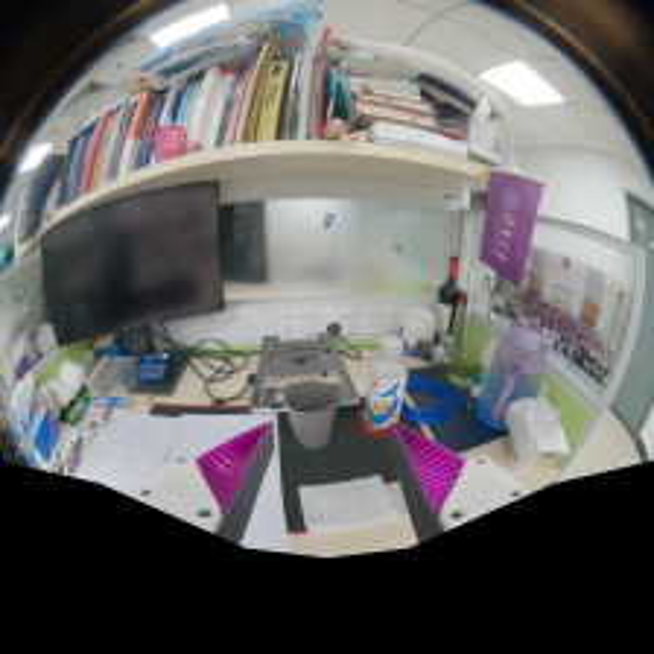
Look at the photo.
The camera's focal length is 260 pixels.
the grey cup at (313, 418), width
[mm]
65 mm.
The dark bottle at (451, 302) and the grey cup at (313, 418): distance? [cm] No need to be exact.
50 cm.
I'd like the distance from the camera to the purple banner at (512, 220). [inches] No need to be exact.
12 in.
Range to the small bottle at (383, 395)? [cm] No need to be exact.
40 cm.
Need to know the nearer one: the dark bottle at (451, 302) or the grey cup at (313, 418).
The grey cup.
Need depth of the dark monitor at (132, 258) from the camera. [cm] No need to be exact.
44 cm.
